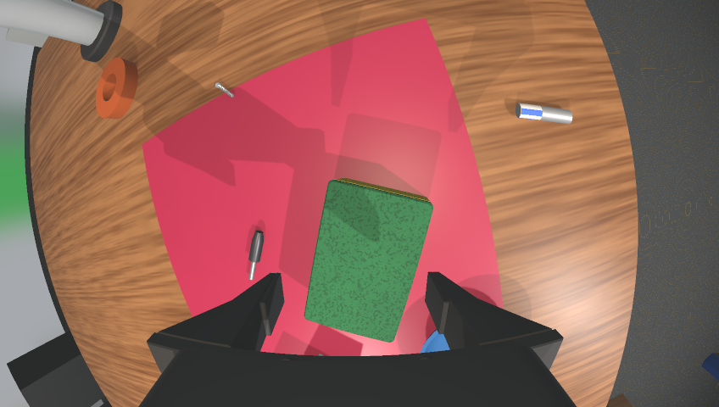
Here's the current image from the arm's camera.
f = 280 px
Q1. I want the depth gap: how far behind the battery at (543, 114) is the plug at (255, 251), in centimeters? Return JSON.
A1. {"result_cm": 4.6}

Q2. Along the viewing direction, how far away is the sponge at (366, 257), in centimeters? Return JSON.
A2. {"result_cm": 16.0}

Q3. Distance from the sponge at (366, 257) to the battery at (543, 114), in centimeters? Return JSON.
A3. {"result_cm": 15.3}

Q4. The bolt at (224, 89) is how far from the camera, in centimeters? Return JSON.
A4. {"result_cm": 19.6}

Q5. Is the gap between the camera and the surface at (509, 33) smaller than 32 centimetres? Return JSON.
A5. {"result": true}

Q6. Compute the depth of the surface at (597, 94) in camera coordinates. Answer in centimeters. Return JSON.
A6. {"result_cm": 15.3}

